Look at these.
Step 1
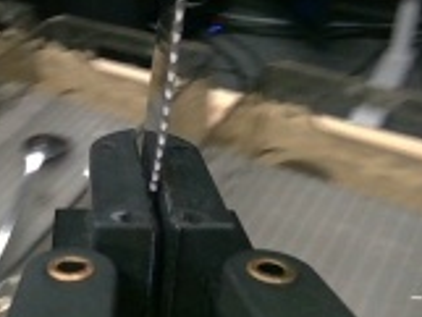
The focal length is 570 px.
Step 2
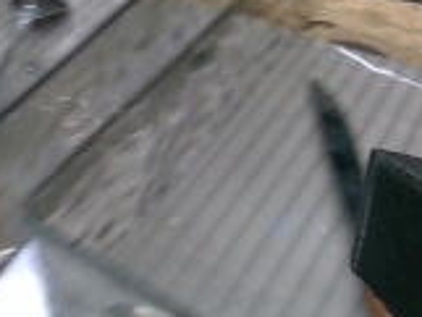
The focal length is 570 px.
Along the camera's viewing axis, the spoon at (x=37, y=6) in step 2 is 345 mm out.
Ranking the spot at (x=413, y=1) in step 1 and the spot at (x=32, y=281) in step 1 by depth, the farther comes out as the spot at (x=413, y=1) in step 1.
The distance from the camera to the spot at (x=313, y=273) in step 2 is 247 mm.
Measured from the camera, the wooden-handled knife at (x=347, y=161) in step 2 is 291 mm away.
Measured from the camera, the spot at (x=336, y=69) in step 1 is 1701 mm away.
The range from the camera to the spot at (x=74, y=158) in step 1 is 438 mm.
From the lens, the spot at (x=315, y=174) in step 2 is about 284 mm away.
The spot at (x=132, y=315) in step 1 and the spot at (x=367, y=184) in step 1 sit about 360 mm from each other.
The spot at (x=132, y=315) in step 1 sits 79 mm from the camera.
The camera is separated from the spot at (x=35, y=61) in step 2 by 319 mm.
